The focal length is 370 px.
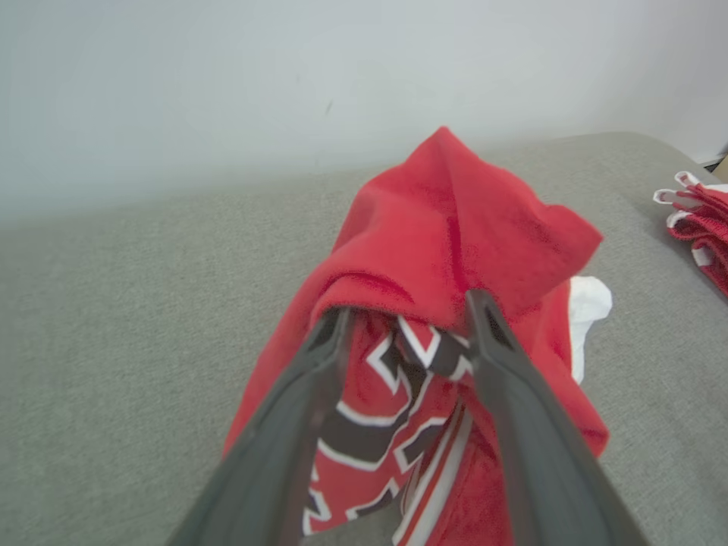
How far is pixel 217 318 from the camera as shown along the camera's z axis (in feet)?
0.733

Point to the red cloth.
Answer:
(452, 235)

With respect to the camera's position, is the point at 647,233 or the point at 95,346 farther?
the point at 647,233

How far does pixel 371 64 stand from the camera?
377 mm

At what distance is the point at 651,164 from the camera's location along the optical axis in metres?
0.404

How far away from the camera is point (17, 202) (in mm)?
350

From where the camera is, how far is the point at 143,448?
0.584 ft

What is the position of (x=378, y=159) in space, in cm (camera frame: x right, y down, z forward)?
(1.9, -14.7, 47.5)

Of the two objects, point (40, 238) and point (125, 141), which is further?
point (125, 141)

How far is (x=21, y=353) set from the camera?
0.675 ft

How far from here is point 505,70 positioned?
44.0 cm

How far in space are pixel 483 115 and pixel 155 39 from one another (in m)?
0.378

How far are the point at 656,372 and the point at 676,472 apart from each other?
0.060 metres

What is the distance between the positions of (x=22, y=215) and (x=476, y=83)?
1.631 ft

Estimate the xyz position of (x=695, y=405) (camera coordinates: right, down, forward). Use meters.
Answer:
(0.208, 0.084, 0.208)

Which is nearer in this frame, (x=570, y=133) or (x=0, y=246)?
(x=0, y=246)

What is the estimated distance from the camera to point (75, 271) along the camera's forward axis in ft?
0.803

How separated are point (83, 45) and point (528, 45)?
449mm
